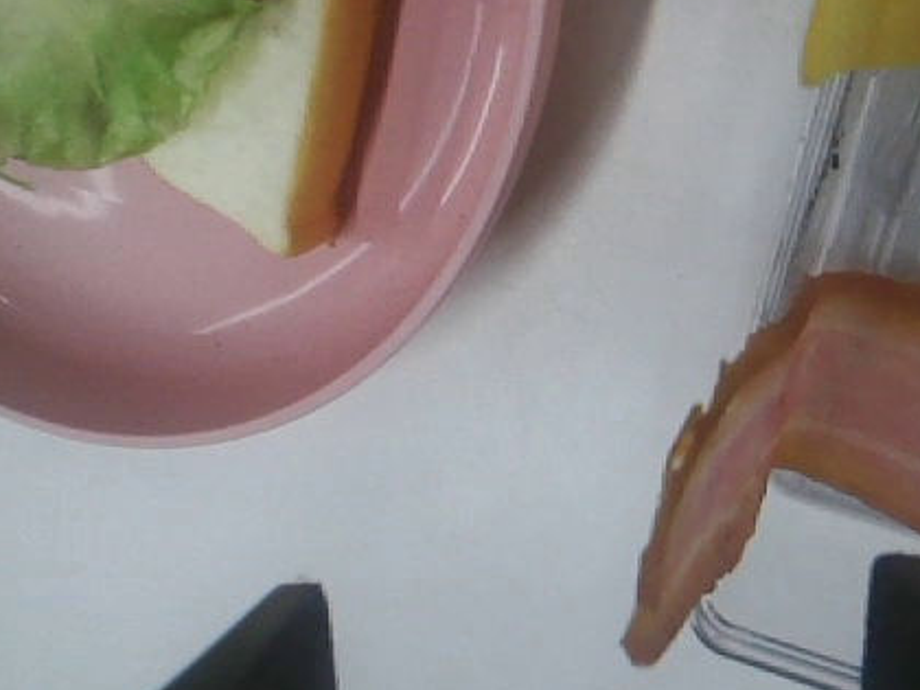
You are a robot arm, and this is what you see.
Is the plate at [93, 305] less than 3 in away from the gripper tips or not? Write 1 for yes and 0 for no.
0
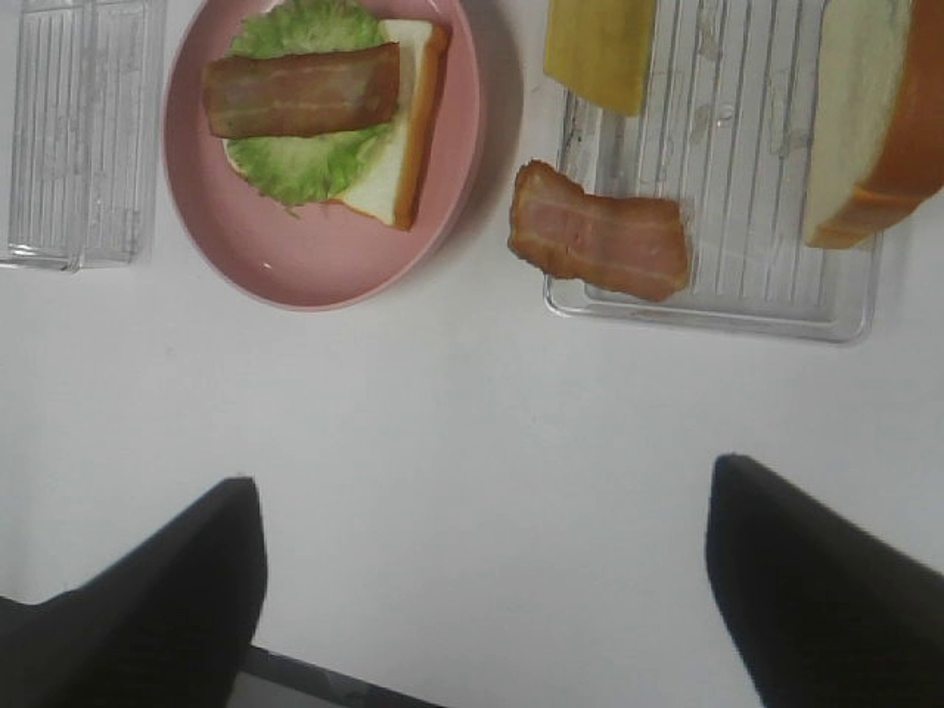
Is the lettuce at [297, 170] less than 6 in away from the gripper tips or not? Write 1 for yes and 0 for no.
0
